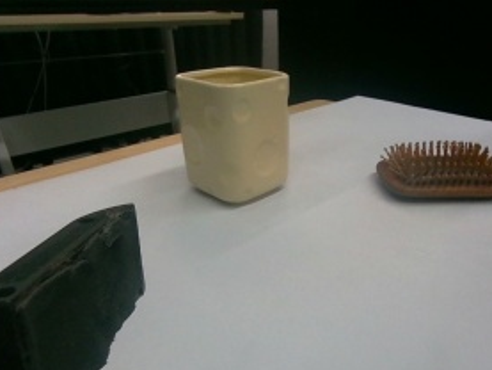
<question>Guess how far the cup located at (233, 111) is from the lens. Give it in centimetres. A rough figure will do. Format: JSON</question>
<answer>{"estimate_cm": 31}</answer>
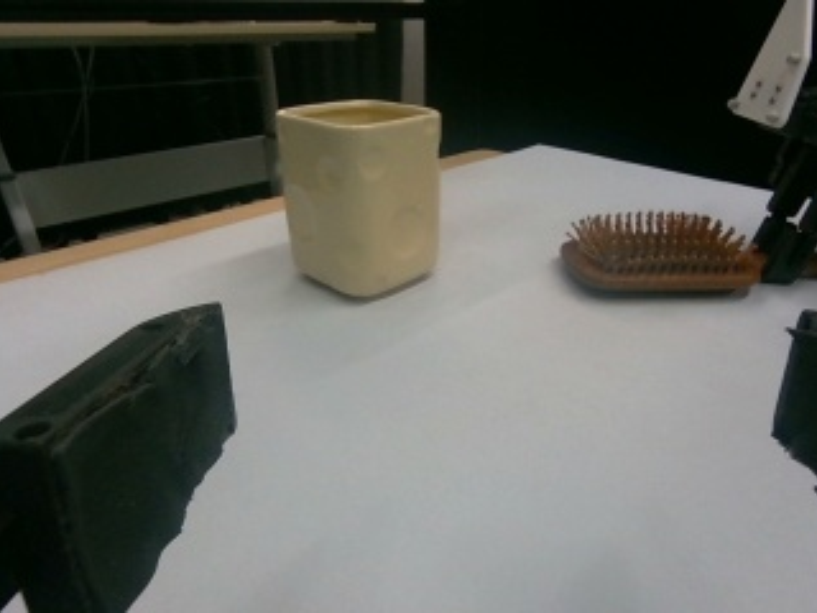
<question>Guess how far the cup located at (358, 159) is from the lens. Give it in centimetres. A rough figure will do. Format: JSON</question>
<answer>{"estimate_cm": 31}</answer>
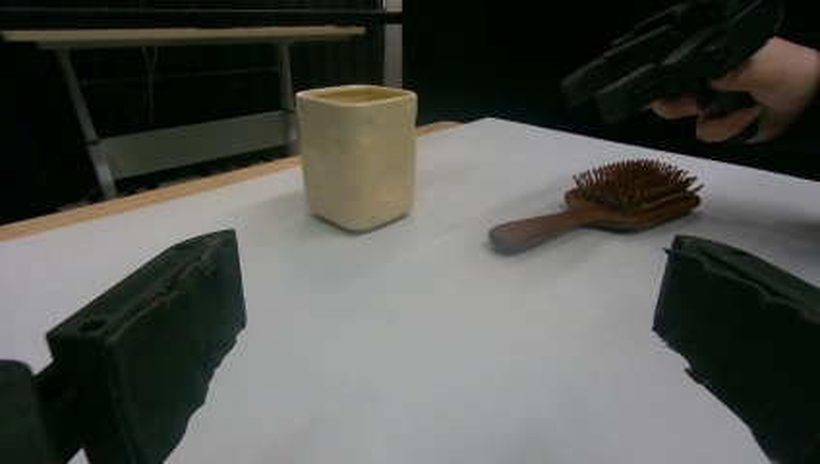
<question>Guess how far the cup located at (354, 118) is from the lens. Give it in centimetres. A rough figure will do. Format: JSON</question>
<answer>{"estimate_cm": 31}</answer>
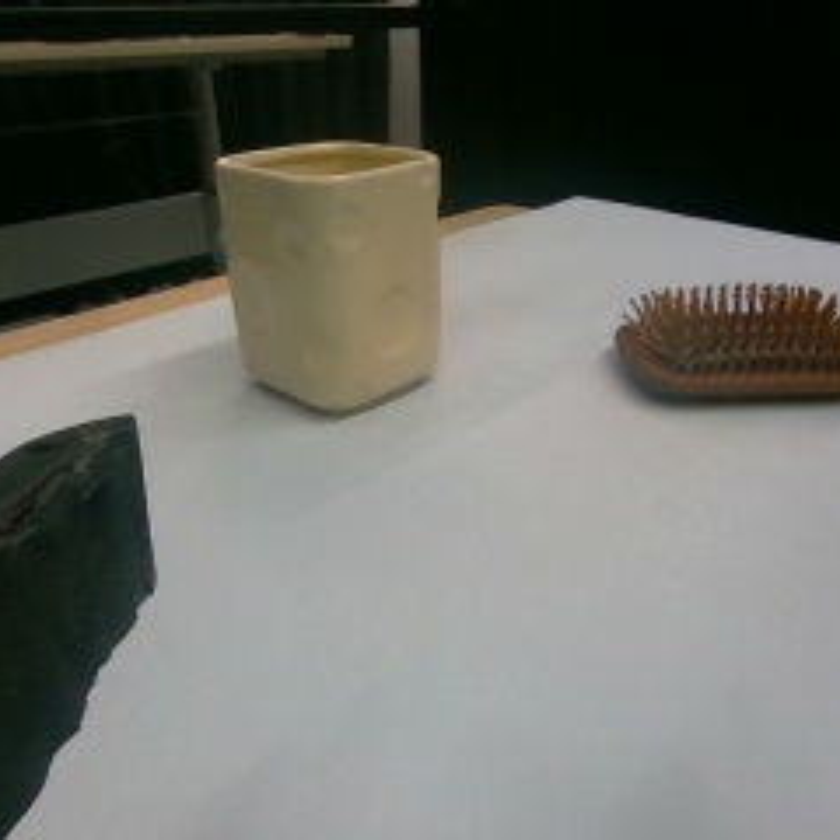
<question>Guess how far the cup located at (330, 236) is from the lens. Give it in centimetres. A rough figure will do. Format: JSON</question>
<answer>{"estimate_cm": 31}</answer>
